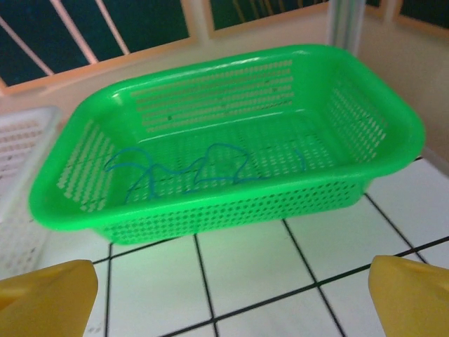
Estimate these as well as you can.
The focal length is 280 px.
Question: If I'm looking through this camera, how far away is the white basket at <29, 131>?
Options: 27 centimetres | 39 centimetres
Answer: 39 centimetres

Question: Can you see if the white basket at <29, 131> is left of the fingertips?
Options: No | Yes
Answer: Yes

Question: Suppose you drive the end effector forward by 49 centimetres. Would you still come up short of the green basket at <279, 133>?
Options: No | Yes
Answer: No

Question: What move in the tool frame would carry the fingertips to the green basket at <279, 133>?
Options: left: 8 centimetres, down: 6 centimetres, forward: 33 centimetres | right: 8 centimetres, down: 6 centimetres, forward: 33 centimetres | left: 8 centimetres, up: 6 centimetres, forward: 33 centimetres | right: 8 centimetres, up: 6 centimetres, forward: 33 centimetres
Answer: right: 8 centimetres, down: 6 centimetres, forward: 33 centimetres

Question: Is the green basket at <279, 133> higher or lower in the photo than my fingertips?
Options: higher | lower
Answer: higher

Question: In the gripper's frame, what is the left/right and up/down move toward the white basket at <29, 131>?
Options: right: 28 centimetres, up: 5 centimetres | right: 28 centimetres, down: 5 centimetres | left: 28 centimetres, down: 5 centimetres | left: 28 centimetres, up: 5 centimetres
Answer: left: 28 centimetres, down: 5 centimetres

